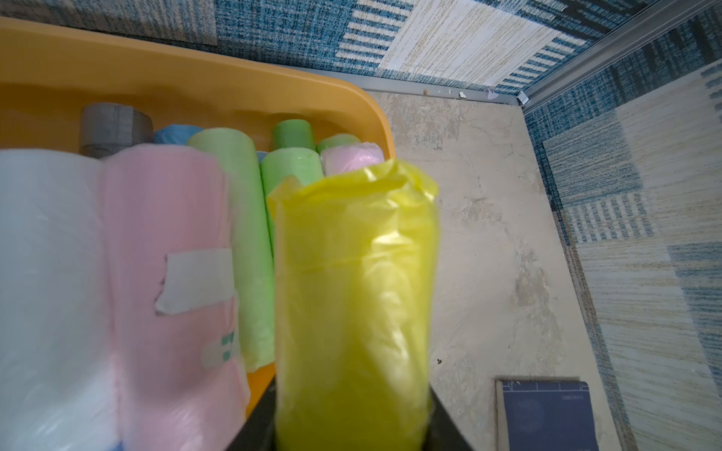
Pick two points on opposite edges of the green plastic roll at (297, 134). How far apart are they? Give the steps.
Actual size ~ 3.8 cm
Opposite edges: (272, 134), (313, 134)
Size in pixels = 313 - 272 = 41 px
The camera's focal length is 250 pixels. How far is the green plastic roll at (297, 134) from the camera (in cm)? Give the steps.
Depth = focal length * actual size / size in pixels = 250 * 3.8 / 41 = 23.2 cm
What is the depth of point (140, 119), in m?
0.19
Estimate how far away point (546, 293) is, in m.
0.40
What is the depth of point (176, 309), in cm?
11.4
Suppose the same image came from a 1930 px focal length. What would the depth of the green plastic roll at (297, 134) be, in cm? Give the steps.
Depth = focal length * actual size / size in pixels = 1930 * 3.8 / 41 = 178.9 cm
